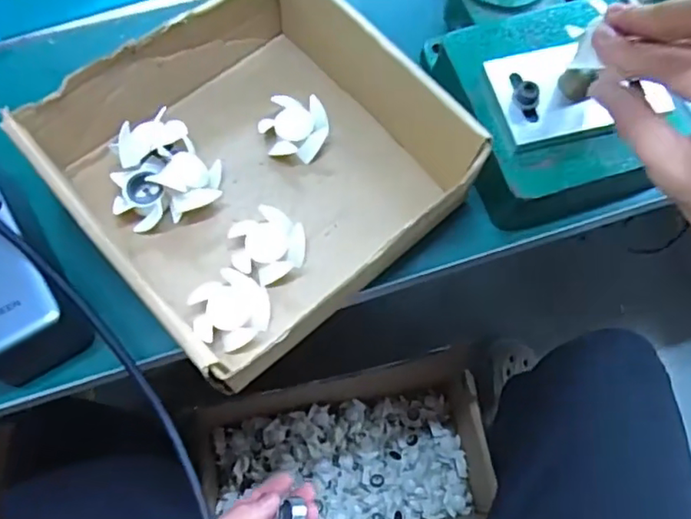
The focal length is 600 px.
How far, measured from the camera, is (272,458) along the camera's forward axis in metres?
0.935

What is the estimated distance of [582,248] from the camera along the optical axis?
1.196 m

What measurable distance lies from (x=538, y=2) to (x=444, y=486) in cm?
79.3

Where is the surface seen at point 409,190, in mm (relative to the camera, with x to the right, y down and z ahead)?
(41, -44, 388)

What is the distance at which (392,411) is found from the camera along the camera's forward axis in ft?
3.326

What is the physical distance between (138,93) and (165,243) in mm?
100

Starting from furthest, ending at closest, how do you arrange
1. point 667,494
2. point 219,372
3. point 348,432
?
point 348,432
point 667,494
point 219,372

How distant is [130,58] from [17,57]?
11.6 centimetres

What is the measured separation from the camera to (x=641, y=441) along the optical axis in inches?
19.92

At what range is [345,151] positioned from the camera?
0.396 m

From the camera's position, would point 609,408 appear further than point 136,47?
Yes

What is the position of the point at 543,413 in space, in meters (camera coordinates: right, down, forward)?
(0.171, 0.132, 0.517)

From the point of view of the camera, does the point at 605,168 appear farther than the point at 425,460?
No

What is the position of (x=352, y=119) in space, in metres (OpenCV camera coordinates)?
(0.005, -0.094, 0.403)

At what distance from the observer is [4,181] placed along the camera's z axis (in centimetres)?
38.4

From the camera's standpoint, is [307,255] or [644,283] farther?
[644,283]

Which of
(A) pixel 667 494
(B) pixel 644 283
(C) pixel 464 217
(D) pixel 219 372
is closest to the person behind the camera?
(D) pixel 219 372

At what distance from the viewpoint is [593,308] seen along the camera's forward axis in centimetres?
120.5

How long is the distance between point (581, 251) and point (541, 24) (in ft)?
2.914

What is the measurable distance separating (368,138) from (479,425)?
24.73 inches

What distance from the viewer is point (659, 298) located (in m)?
1.137

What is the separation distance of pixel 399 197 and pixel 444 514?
2.439ft

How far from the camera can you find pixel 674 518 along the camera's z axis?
1.568 ft
